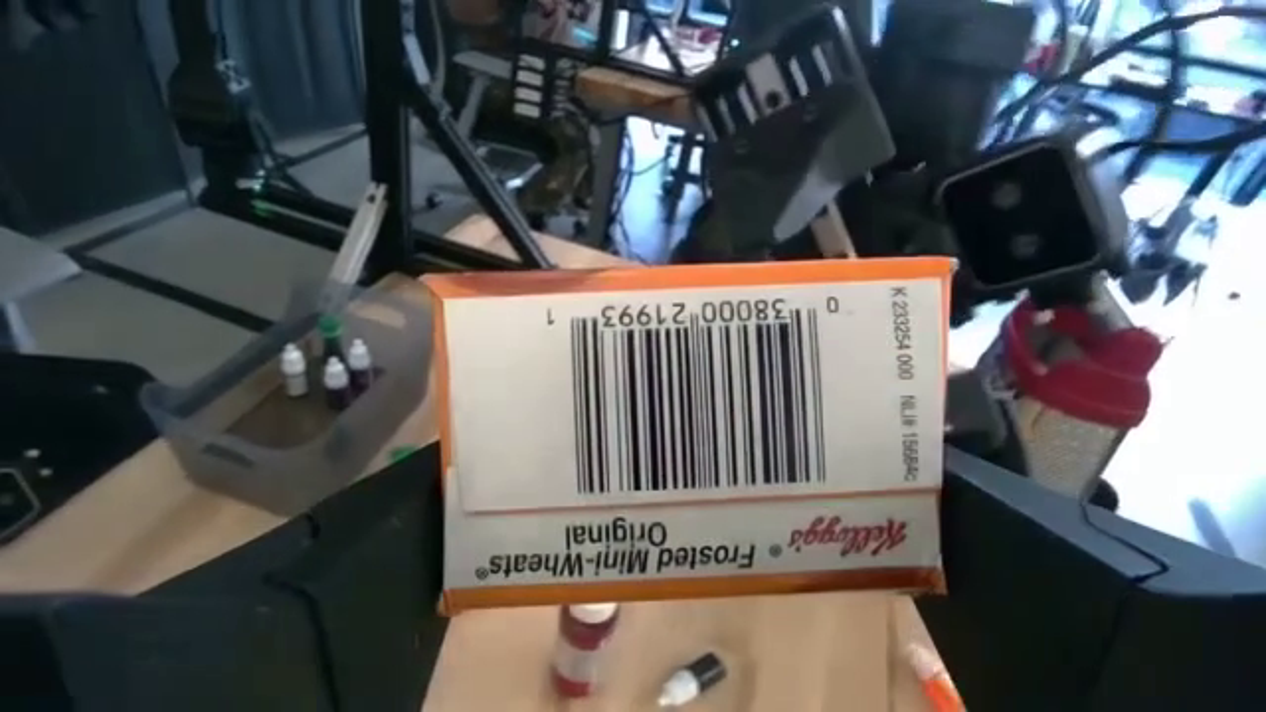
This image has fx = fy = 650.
Which is closer to where the photo was taken from, the small jar at column 586, row 622 or the box at column 693, row 408?
the box

Planning a pinch grasp on the box at column 693, row 408: how wide is it? I need it in cm.
4.2 cm

What's the length of the vector from the box at column 693, row 408 to the small jar at column 586, row 622? I need it in cm.
31.3 cm

